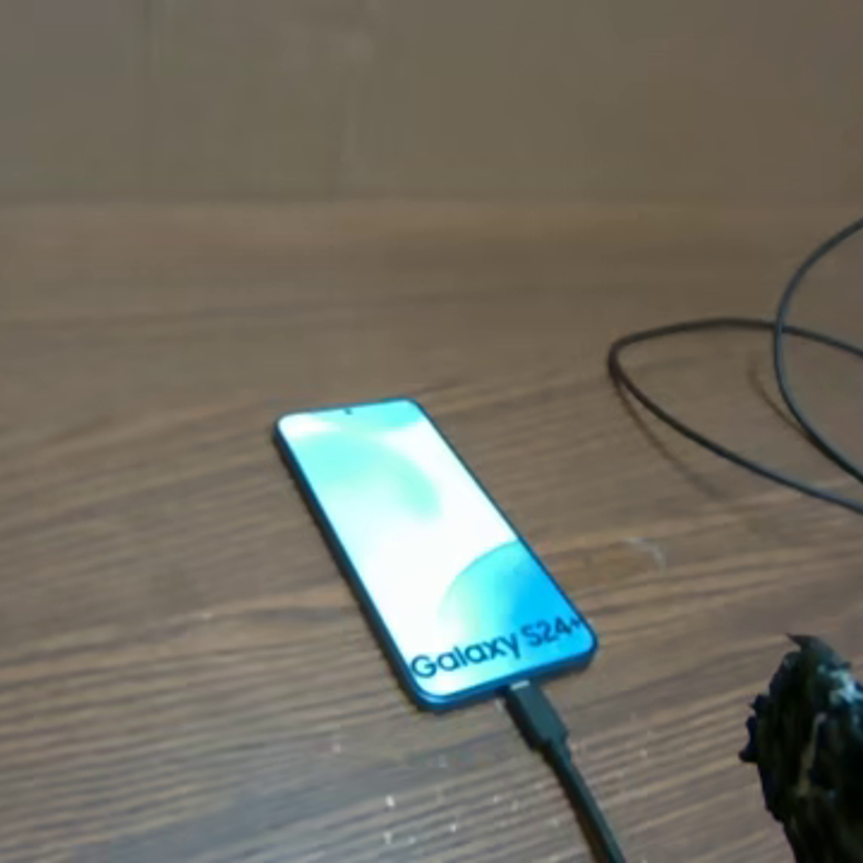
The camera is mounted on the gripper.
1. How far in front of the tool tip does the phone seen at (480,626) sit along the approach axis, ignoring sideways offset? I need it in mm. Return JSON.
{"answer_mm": 149}
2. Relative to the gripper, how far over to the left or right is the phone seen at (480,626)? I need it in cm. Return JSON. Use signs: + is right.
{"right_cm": 5.0}
